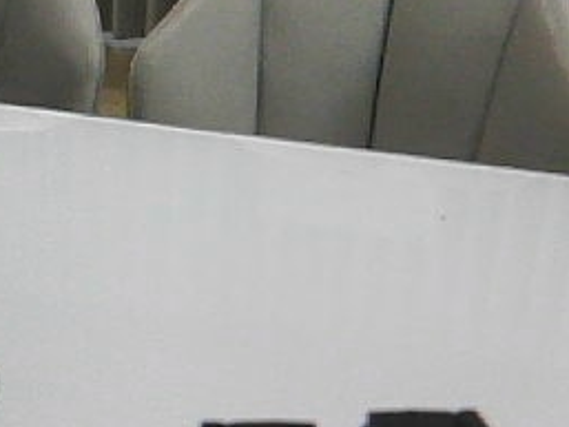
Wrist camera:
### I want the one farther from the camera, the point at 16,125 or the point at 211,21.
The point at 211,21.

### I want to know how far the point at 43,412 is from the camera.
Around 49 cm.

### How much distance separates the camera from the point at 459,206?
Around 79 cm.

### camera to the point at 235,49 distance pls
Around 115 cm.

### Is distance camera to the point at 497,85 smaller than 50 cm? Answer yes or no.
No.

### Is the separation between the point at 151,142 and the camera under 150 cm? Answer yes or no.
Yes.

